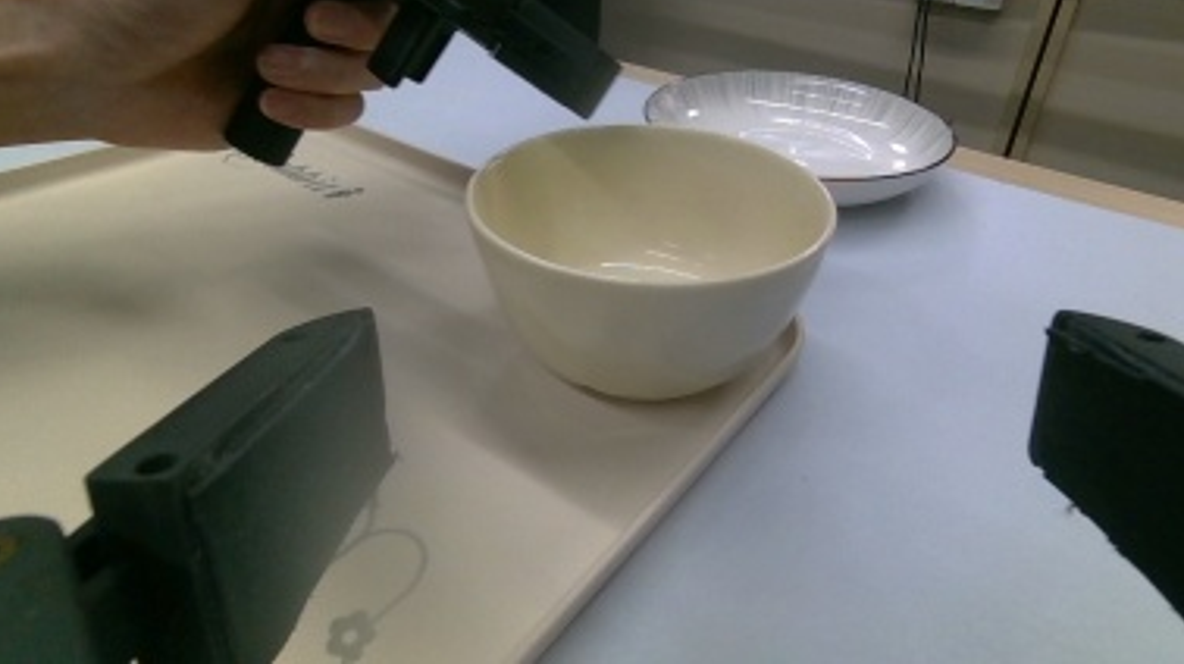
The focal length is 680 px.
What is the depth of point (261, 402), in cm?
6.5
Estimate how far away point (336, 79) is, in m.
0.256
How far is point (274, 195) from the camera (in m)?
0.352
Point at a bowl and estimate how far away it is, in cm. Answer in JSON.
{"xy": [649, 227], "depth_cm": 29.3}
